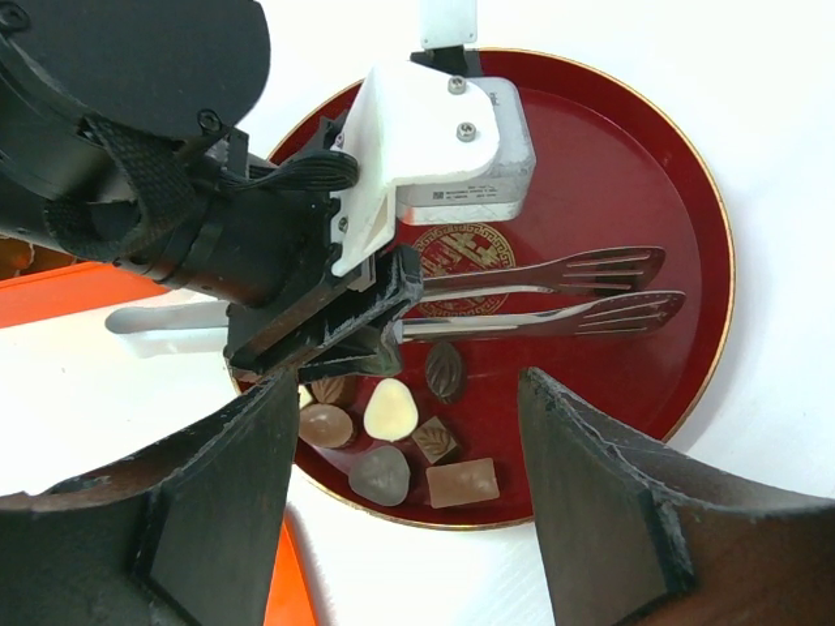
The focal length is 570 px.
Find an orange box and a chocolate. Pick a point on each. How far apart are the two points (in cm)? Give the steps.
Orange box: at (63, 286), depth ≈ 36.3 cm
Chocolate: at (462, 483), depth ≈ 29.7 cm
Difference in the image plane ≈ 27.5 cm
Depth difference = 36.3 − 29.7 = 6.6 cm
Distance = √(difference in the image plane² + depth difference²) = √(27.5² + 6.6²) = 28.3 cm
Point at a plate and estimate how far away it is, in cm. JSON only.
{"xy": [624, 192], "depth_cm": 34.6}
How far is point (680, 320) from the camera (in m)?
0.314
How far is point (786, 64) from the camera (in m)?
0.352
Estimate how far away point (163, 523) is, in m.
0.068
